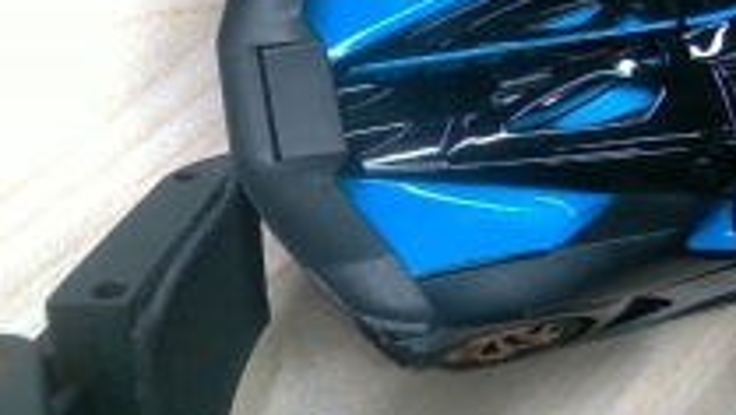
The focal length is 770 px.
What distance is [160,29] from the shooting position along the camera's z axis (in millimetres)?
141

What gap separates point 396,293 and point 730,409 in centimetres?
6.9

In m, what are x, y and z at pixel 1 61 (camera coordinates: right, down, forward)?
(-0.063, -0.026, 0.136)

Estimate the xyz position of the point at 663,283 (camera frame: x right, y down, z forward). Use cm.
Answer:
(3.5, 0.9, 8.7)

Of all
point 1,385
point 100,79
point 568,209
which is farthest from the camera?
point 100,79

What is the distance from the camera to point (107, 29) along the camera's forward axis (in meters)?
0.14

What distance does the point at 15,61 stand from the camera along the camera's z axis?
0.448ft

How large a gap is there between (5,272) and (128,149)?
0.03 m

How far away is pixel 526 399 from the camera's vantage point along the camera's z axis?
0.377 ft

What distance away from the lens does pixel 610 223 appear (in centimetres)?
8.5

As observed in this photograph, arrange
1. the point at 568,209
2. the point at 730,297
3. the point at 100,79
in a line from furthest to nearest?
the point at 100,79, the point at 730,297, the point at 568,209

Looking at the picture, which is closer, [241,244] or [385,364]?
[241,244]

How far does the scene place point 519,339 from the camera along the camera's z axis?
87mm

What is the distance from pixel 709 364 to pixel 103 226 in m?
0.10

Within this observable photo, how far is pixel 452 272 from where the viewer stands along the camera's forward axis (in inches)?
3.13

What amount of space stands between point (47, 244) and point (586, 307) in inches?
3.25

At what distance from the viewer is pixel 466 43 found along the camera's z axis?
0.09 meters

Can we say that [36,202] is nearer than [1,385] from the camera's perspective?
No

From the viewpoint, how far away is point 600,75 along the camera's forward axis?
8.9 cm

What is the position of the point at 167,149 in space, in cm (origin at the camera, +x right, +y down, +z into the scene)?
(-3.3, -1.0, 13.0)

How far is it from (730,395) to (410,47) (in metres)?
0.07

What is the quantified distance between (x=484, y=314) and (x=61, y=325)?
0.04 meters

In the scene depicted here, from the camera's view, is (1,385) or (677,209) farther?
(677,209)
